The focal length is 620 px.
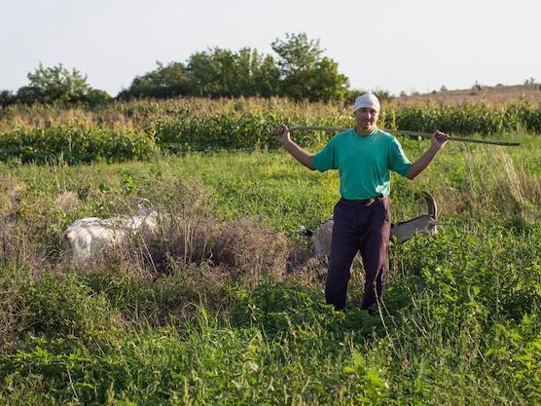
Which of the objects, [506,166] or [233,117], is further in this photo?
[233,117]

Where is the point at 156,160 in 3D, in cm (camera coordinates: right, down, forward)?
(-245, -92, 1321)

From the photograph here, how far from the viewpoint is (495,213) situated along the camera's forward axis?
26.8 feet

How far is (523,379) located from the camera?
3.66 meters

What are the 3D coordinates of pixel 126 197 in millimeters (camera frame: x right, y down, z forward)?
(-1732, -70, 7388)

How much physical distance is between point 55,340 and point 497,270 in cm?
355

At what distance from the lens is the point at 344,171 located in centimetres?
514

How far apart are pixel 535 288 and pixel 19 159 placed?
11.7 meters

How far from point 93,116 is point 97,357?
18.5 meters

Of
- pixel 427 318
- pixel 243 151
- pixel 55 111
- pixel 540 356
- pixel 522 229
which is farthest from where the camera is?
pixel 55 111

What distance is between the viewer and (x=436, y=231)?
6.65m

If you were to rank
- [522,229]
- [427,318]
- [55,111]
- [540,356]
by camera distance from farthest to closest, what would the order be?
[55,111]
[522,229]
[427,318]
[540,356]

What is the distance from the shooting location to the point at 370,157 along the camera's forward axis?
501 cm

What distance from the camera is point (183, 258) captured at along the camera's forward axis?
6.29 metres

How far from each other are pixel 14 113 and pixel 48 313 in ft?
84.4

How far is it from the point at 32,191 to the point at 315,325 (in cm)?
535

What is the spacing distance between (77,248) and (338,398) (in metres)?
3.89

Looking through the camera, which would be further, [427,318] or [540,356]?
[427,318]

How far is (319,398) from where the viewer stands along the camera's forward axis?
3380 mm

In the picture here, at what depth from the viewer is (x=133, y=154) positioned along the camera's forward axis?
15393 millimetres

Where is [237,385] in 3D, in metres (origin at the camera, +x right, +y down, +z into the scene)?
(-0.16, 0.91, 3.09)

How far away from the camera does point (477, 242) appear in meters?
5.87

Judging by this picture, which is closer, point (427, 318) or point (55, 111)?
point (427, 318)
